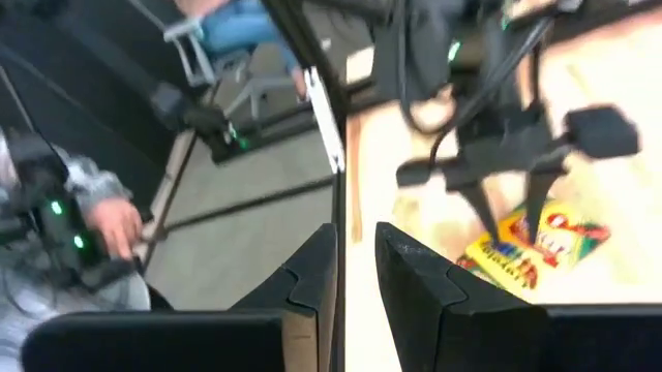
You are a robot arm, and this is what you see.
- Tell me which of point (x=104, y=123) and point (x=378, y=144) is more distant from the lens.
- point (x=104, y=123)
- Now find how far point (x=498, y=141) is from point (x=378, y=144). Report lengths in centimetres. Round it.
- About 26 centimeters apart.
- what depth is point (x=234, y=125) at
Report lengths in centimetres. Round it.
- I'd say 66 centimeters.
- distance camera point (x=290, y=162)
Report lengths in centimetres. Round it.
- Approximately 199 centimeters.
